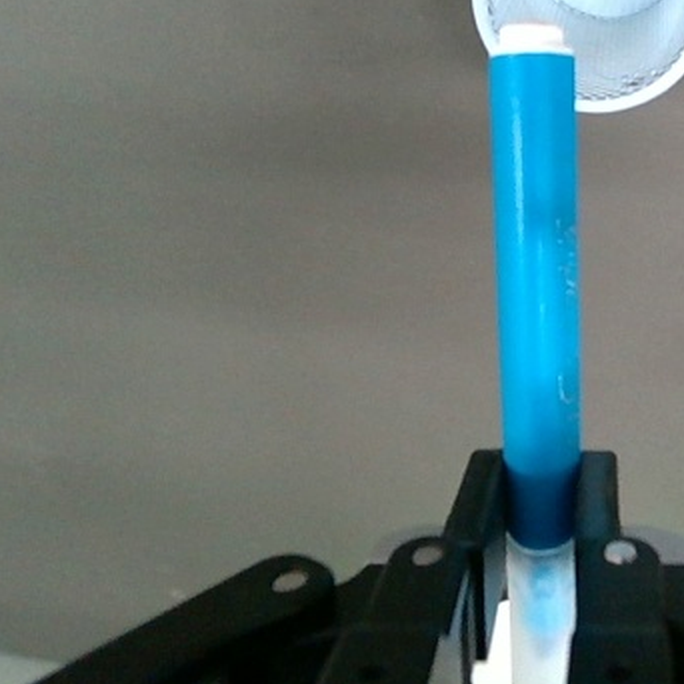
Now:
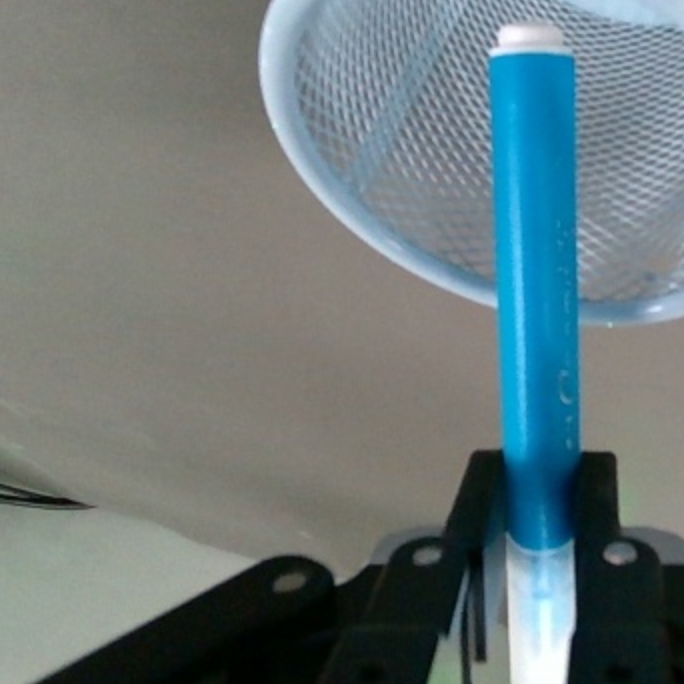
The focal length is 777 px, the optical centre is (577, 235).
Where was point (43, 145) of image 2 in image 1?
[116, 106]
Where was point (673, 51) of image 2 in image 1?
[623, 17]
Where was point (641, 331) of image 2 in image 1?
hidden
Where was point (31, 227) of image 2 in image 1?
[52, 193]
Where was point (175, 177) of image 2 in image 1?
[226, 135]
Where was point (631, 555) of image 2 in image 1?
on the gripper
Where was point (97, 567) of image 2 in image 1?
out of view
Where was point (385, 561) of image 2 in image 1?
on the gripper
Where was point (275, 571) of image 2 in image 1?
on the gripper
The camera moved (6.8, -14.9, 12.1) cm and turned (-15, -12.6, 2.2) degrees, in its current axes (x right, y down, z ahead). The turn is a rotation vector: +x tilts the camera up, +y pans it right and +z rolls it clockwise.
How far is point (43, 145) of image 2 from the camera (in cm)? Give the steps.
Same point in image 1: (116, 106)
Lens distortion: too large to triangulate
Estimated depth ≈ 35.1 cm
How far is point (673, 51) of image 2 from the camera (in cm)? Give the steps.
Same point in image 1: (623, 17)
Lens distortion: small
Corrected for the turn = (623, 17) rotated by (15, 12.6, -2.2) degrees = (803, -247)
Shift in y = -247 − 51 = -298 px
Pixels from centre = -247 − 235 = -482 px
Depth = (focal length × move down − pixels from centre × move ahead) / shift = (777 × (-14.9) − (-482) × 12.1) / (-298) = (-11577.3 − (-5832.2)) / (-298) = -5745.1 / (-298) = 19.3 cm
